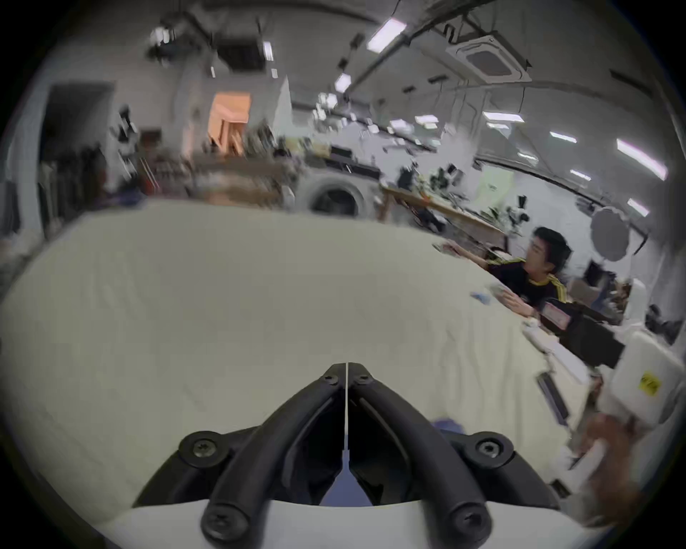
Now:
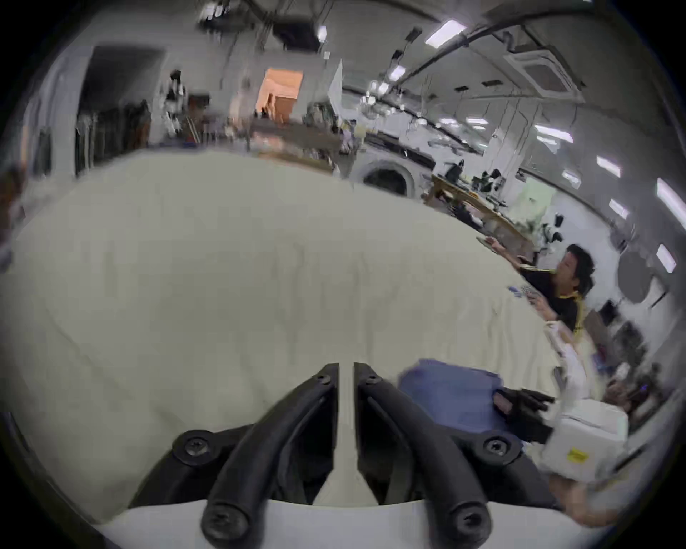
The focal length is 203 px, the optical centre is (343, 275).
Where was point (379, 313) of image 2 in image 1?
[286, 378]
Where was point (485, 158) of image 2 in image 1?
[439, 154]
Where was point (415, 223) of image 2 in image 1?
[353, 248]
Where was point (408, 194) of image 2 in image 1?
[360, 213]
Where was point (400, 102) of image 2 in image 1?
[350, 111]
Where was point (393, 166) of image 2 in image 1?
[339, 184]
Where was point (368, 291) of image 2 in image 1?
[276, 354]
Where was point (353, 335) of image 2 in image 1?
[255, 407]
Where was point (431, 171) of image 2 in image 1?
[378, 182]
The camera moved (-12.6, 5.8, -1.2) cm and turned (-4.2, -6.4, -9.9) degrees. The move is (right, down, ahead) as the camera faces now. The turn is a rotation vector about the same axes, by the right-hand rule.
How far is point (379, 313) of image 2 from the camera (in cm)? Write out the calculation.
In image 1: (286, 378)
Lens distortion: too large to triangulate
Depth by eye ≈ 28.7 cm
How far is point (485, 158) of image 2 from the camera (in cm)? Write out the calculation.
In image 1: (439, 154)
Lens distortion: too large to triangulate
Depth by eye ≈ 486.7 cm
